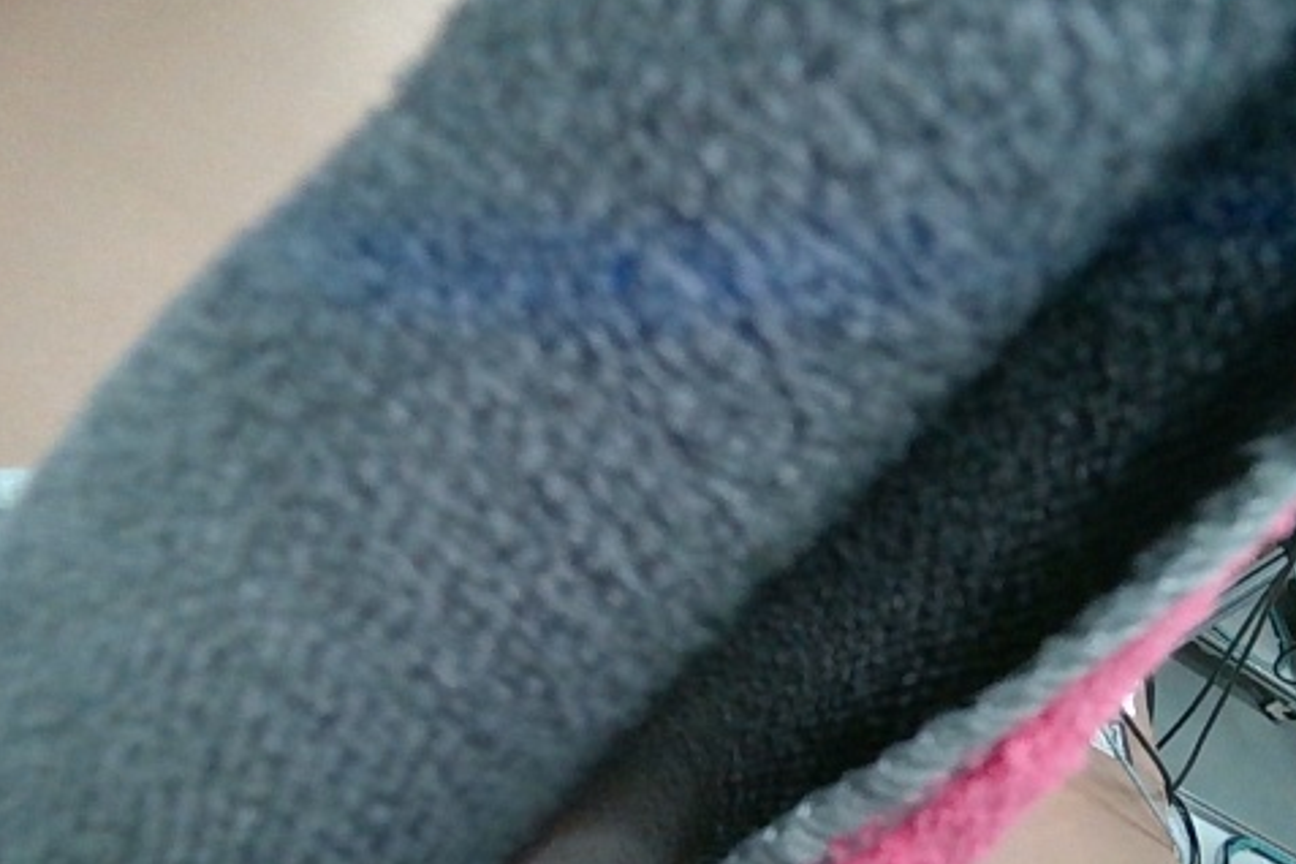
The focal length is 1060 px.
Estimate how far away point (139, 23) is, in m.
0.736
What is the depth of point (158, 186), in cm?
65.7
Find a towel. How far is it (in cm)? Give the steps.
Pixel: (672, 512)
Edges: (310, 183), (1006, 819)
Size in pixels = √((1006 − 310)² + (819 − 183)²) = 943 px
Physical size ≈ 6.5 cm
Distance from the camera = focal length × physical size / size in pixels = 1060 × 6.5 / 943 = 7.3 cm
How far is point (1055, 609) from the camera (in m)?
0.075
